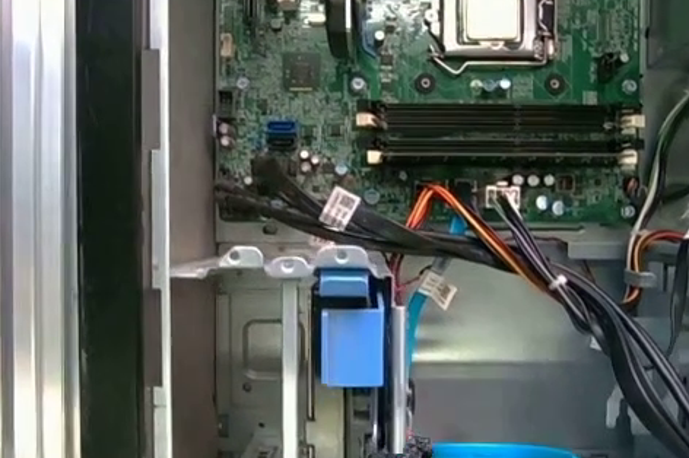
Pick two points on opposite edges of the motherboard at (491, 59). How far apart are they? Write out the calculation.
Real span ≈ 24.3 cm
Edge pixels: (218, 59), (640, 59)
Span in pixels = 640 − 218 = 422 px
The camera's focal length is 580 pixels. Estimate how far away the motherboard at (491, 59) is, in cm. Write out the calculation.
Depth = focal length × real span ÷ span in pixels = 580 × 24.3 ÷ 422 = 33.4 cm
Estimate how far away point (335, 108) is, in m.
0.331
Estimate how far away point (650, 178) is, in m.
0.330
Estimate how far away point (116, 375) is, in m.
0.179
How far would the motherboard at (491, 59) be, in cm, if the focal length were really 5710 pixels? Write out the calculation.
Depth = focal length × real span ÷ span in pixels = 5710 × 24.3 ÷ 422 = 328.8 cm
